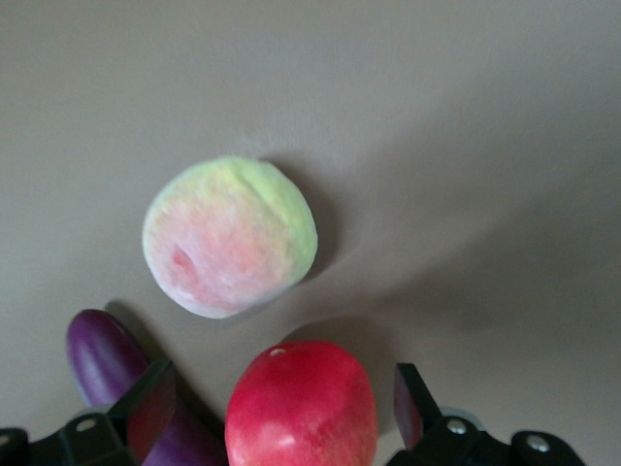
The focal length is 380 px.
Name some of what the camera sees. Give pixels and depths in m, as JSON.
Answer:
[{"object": "round red pomegranate-like fruit", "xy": [304, 404], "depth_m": 0.153}]

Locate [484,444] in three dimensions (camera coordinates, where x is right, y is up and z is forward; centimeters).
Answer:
(4.7, -5.7, 10.1)

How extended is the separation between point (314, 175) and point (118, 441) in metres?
0.146

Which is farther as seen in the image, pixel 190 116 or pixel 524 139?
pixel 190 116

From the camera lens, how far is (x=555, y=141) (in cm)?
18.1

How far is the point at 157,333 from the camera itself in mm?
237

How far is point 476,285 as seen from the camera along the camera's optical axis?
19.7 cm

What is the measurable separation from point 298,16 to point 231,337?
184 mm

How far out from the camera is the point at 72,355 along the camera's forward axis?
22.4cm

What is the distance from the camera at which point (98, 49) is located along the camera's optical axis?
0.215 metres

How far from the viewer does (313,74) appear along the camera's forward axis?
0.645ft

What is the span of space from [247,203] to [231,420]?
0.094 m

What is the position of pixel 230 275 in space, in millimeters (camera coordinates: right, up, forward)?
(-33, -16, 149)

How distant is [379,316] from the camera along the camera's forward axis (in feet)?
0.686

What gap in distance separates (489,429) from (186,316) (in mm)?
187

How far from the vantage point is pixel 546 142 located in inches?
7.15

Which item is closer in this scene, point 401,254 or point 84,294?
point 401,254

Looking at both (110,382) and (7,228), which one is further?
(7,228)
